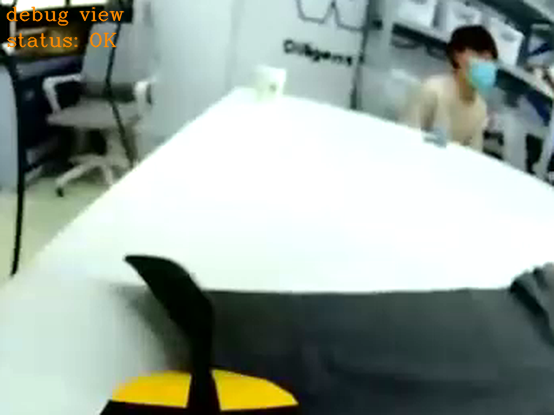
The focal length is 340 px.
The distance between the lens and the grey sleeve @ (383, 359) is 0.17 metres.
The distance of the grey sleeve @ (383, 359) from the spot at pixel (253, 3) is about 2.18 metres.
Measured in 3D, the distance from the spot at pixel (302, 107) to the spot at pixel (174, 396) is 0.80 metres.
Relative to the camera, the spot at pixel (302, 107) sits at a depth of 0.82 metres.
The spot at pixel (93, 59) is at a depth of 1.68 metres.
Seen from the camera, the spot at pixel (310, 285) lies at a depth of 0.22 metres.
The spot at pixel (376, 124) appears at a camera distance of 0.86 metres.
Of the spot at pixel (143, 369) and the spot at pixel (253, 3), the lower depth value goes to the spot at pixel (143, 369).
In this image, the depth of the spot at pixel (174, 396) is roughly 0.08 metres.
